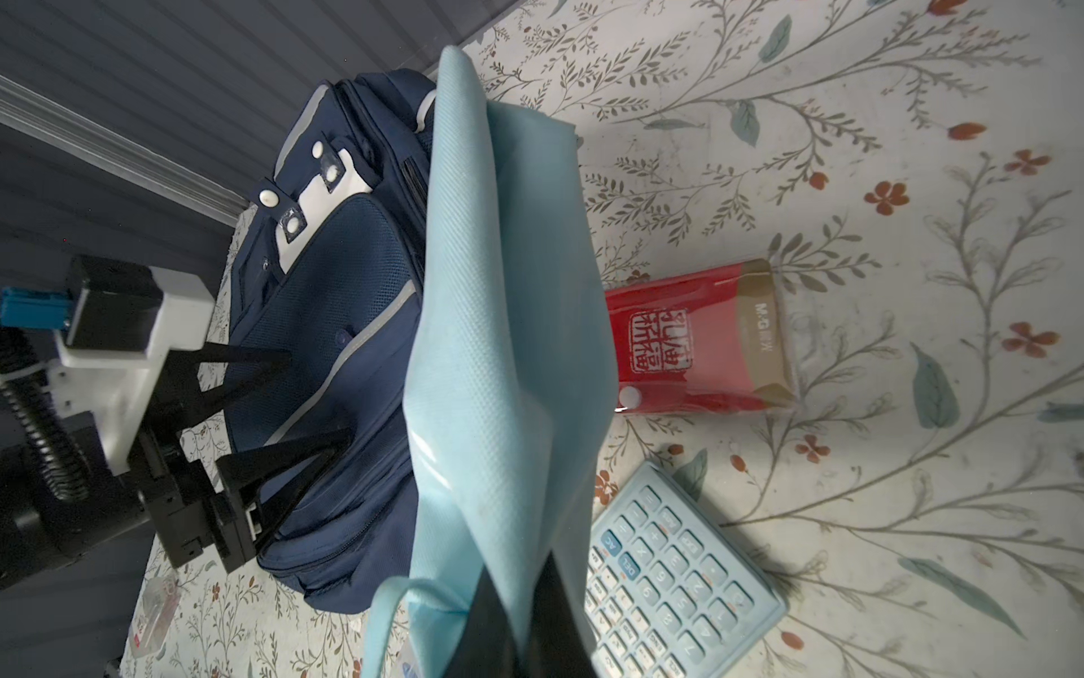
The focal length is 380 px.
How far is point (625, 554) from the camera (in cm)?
20.5
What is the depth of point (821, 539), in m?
0.17
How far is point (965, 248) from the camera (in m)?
0.17
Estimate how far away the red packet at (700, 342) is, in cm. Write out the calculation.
Real size ≈ 7.5 cm
Edges: (693, 273), (707, 410)
Apparent size = √((707 - 693)² + (410 - 273)²) = 138 px
Depth = focal length · real size / apparent size = 380 · 7.5 / 138 = 20.7 cm
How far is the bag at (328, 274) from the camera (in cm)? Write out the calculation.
Real size ≈ 42.8 cm
Edges: (314, 607), (337, 83)
Apparent size = √((337 - 314)² + (607 - 83)²) = 525 px
Depth = focal length · real size / apparent size = 380 · 42.8 / 525 = 31.0 cm
